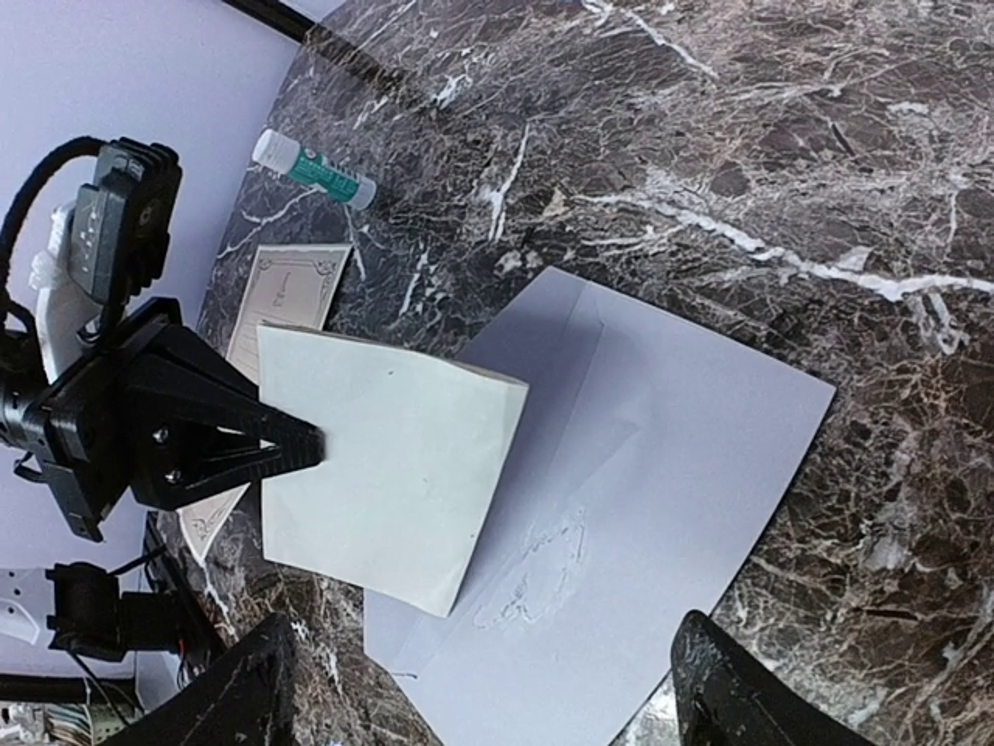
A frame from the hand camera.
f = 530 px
Prompt: Is the gripper's left side, from the camera's view, the side facing the envelope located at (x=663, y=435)?
(A) no
(B) yes
Response: A

Prompt: If the gripper was sweeping rightward in the camera view to line up with the envelope and stopped now, which describes its error, stopped short or overshot?
(A) stopped short
(B) overshot
Response: A

